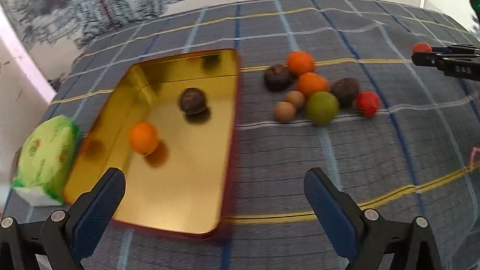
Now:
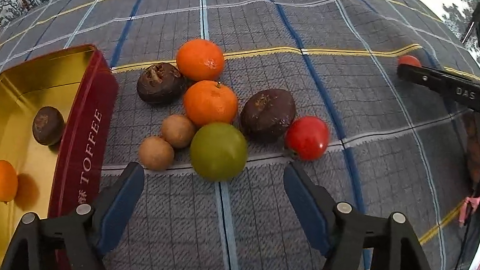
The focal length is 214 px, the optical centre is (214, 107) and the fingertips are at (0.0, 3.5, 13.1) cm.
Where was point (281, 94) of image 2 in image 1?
[352, 80]
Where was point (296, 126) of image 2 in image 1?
[361, 96]
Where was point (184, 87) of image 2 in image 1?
[292, 79]
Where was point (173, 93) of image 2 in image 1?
[288, 81]
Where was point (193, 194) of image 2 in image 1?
[307, 135]
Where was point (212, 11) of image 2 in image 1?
[296, 37]
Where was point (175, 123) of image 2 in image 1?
[295, 93]
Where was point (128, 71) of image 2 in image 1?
[248, 71]
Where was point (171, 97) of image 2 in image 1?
[286, 84]
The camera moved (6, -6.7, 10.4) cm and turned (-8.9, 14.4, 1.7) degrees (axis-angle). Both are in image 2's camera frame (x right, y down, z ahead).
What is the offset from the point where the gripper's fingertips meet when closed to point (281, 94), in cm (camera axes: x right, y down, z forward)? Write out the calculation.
Same point in image 1: (352, 80)
Lens distortion: too large to triangulate
Estimated depth ≈ 14.8 cm
Right of the camera ≈ 4.8 cm
Down from the camera ≈ -1.0 cm
From the fingertips = (right, down, depth) - fingertips = (4.8, -1.0, 14.8) - (0.0, 3.5, 13.1) = (4.8, -4.5, 1.7) cm
Is that point where the fingertips would close? no
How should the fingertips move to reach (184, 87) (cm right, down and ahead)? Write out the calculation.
Same point in image 1: (292, 79)
Lens distortion: too large to triangulate
Estimated depth ≈ 18.3 cm
Right of the camera = (x - centre x) * depth / focal length = (184 - 214) * 18.3 / 214 = -2.6 cm
Down from the camera = (y - centre y) * depth / focal length = (87 - 107) * 18.3 / 214 = -1.7 cm
From the fingertips = (right, down, depth) - fingertips = (-2.6, -1.7, 18.3) - (0.0, 3.5, 13.1) = (-2.6, -5.2, 5.2) cm
Is that point where the fingertips would close? no
